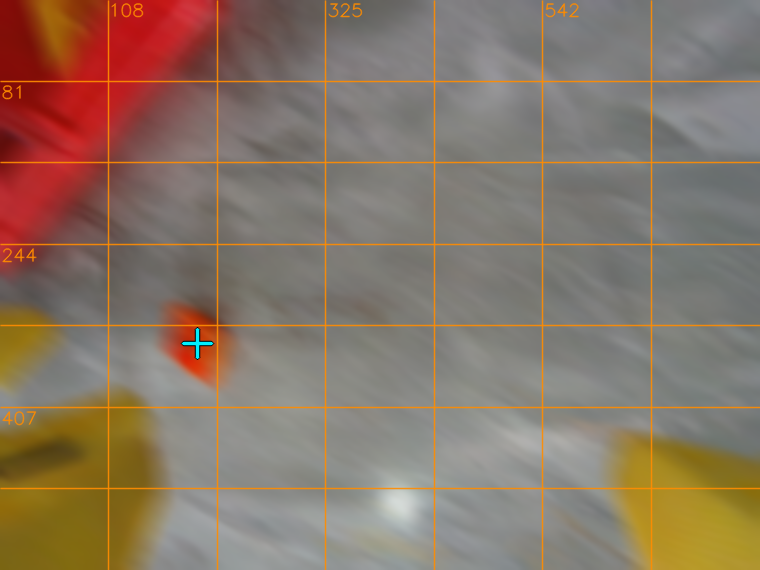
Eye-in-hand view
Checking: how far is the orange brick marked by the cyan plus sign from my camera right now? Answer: 24.7 centimetres or so.
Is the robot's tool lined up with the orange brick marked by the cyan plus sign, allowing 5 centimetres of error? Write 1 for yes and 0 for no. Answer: 0
